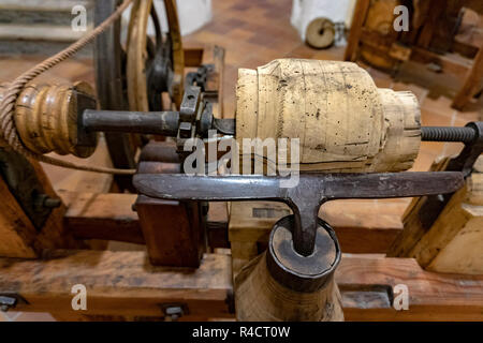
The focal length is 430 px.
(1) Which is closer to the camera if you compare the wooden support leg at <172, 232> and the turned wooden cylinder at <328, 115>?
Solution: turned wooden cylinder
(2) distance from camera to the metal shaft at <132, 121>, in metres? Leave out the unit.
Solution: 0.622
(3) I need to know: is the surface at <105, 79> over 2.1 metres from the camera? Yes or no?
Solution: no
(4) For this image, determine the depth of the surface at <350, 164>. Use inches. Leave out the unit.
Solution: 22.6
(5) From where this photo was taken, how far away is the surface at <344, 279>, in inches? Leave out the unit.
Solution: 28.3
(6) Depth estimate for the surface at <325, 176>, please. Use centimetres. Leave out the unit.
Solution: 57.1
